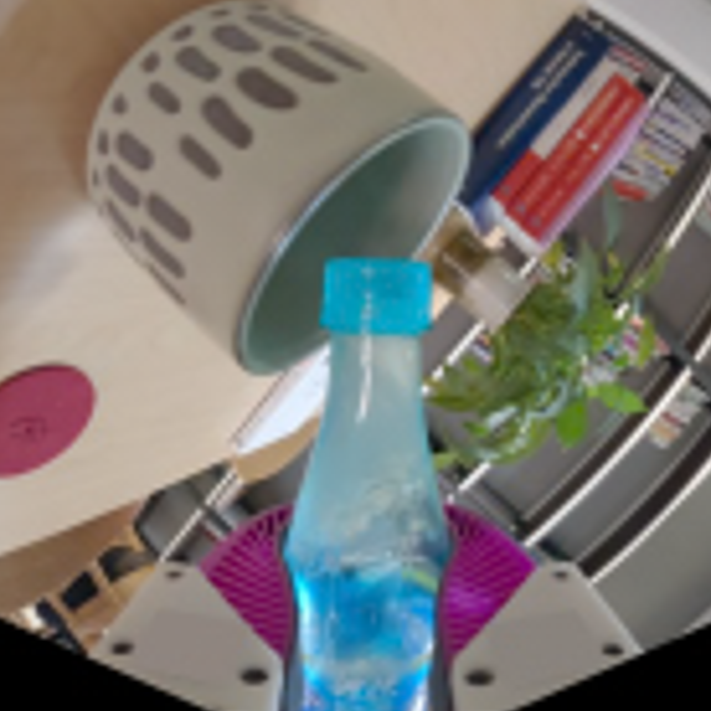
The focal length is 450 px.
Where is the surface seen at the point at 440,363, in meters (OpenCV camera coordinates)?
(0.388, 0.037, 2.038)

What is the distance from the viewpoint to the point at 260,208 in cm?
8.5

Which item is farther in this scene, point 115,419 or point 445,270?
point 445,270

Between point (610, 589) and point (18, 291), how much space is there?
269.6cm

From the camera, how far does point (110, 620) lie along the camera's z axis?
3.997 feet

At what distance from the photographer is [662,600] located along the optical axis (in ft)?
5.927

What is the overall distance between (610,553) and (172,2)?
92.08 inches

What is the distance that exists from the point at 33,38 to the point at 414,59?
0.700ft

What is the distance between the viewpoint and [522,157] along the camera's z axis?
375 mm

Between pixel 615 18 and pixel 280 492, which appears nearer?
pixel 615 18

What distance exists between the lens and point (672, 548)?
1.790 m

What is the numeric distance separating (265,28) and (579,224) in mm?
2113

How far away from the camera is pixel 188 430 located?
377 mm

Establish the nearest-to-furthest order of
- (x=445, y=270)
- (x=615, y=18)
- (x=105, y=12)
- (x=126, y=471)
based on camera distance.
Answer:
(x=105, y=12) < (x=126, y=471) < (x=445, y=270) < (x=615, y=18)

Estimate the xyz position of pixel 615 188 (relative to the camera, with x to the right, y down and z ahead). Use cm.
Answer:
(114.9, -71.9, 164.3)

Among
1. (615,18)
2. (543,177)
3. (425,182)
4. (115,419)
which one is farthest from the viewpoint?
(615,18)

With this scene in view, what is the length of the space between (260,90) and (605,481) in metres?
2.307

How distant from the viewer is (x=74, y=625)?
1.237 metres

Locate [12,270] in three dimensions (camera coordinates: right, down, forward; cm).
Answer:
(-12.5, -2.8, 12.6)

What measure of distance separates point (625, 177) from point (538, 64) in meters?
1.701

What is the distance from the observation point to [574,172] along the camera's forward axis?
366 millimetres

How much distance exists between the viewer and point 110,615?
1.226 meters

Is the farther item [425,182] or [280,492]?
[280,492]
